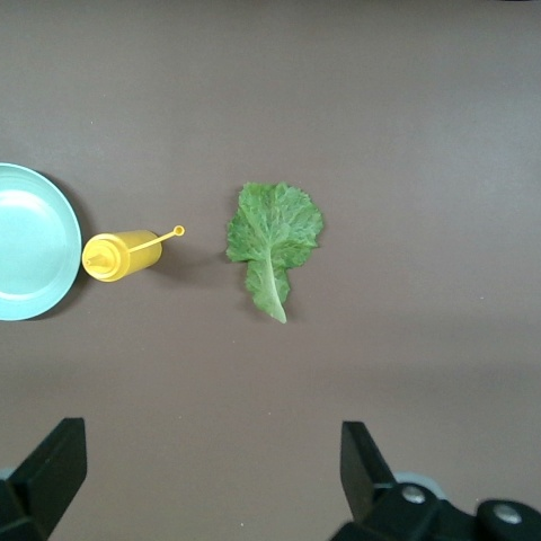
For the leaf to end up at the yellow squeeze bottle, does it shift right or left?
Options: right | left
left
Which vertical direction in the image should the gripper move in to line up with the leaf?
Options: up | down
up
